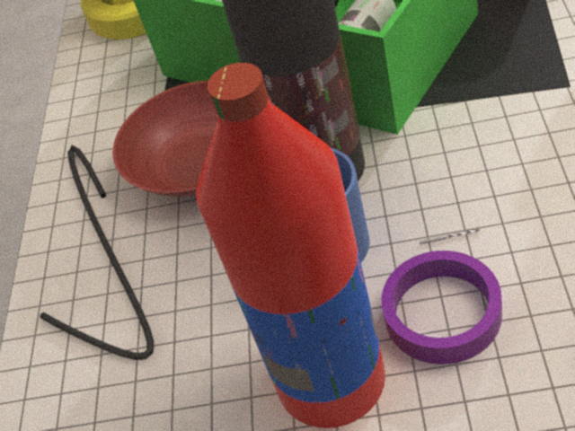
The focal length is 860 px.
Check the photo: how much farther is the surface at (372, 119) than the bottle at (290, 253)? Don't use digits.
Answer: thirty-five centimetres
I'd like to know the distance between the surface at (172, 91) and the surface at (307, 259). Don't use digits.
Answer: forty-five centimetres
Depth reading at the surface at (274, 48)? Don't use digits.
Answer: sixty-eight centimetres
